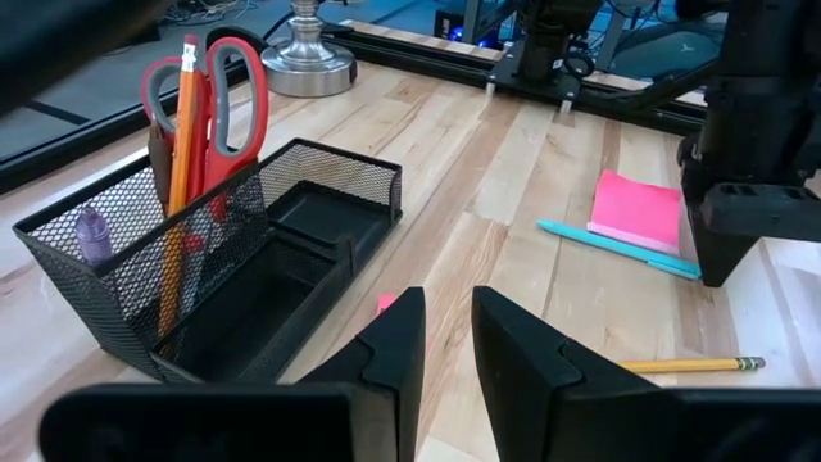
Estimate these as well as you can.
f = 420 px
Input: please estimate depth for the teal pen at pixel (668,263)
Output: About 0.343 meters.
Input: how far in front of the tool tip is the orange pencil at pixel (186,103), along the approach
Output: About 0.136 meters.
Input: Need the left-right offset of the teal pen wrt the fingertips.
Output: Right 0.202 meters.
Input: Tell me if the orange pencil at pixel (186,103) is further right than the fingers.
Output: No.
Input: Give the vertical distance between the gripper's pointing direction and the orange pencil at pixel (186,103) in the hand-mounted camera view.
Output: Up 0.046 meters.
